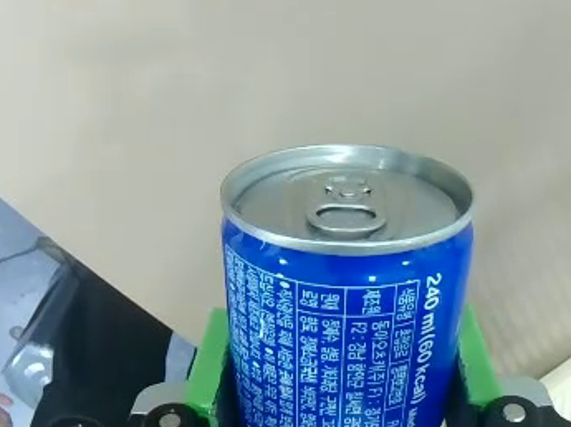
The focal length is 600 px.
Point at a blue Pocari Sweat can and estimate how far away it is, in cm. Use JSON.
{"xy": [345, 237], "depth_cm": 10.7}
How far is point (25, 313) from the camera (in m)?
1.708
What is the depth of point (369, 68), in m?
0.368
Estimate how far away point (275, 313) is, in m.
0.109
